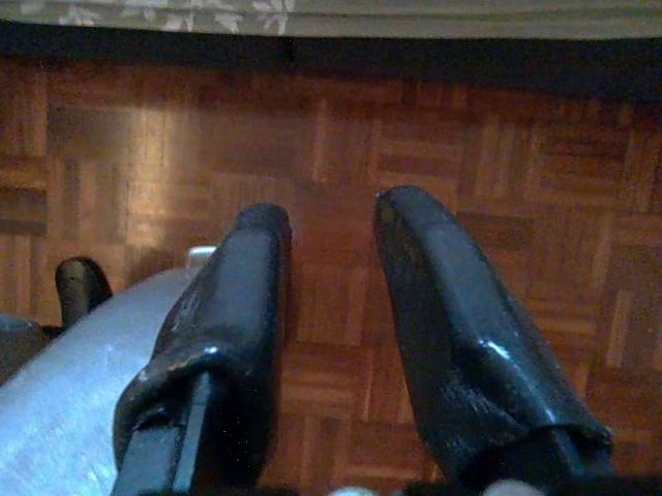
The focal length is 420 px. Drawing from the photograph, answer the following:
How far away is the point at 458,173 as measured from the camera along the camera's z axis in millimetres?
663

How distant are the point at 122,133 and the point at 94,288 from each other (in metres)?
0.247

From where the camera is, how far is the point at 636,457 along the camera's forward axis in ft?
2.382

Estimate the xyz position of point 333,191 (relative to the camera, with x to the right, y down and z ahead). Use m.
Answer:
(0.006, -0.081, 0.661)

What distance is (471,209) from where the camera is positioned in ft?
2.200

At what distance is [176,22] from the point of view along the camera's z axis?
1.432 feet

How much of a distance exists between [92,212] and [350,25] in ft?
1.621

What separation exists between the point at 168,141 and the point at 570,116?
0.638 m

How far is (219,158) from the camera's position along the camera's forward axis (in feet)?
2.140

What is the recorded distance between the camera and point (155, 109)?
0.642 metres

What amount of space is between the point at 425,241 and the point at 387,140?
610mm

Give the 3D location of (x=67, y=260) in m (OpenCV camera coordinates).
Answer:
(-0.414, 0.029, 0.651)

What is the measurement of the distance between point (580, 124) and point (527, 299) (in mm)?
295

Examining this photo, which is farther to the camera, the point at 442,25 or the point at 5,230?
the point at 5,230

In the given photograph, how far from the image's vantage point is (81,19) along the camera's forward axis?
44.1 centimetres

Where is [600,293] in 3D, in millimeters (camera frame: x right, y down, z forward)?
(455, 87, 692)

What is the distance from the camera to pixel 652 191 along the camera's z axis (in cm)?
67.2

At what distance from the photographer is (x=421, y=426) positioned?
0.235 feet

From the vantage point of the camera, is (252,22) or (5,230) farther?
(5,230)

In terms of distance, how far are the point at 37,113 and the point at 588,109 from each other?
86.4 cm
